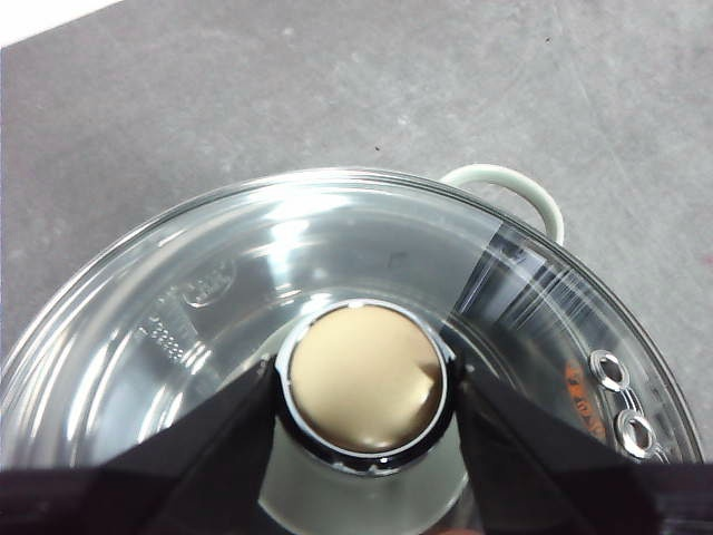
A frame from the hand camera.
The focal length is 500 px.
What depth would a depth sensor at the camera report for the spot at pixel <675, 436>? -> 18.5 centimeters
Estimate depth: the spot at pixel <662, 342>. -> 36.5 centimeters
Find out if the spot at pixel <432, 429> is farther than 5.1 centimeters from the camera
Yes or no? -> yes
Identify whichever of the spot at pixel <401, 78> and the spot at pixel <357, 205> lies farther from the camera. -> the spot at pixel <401, 78>
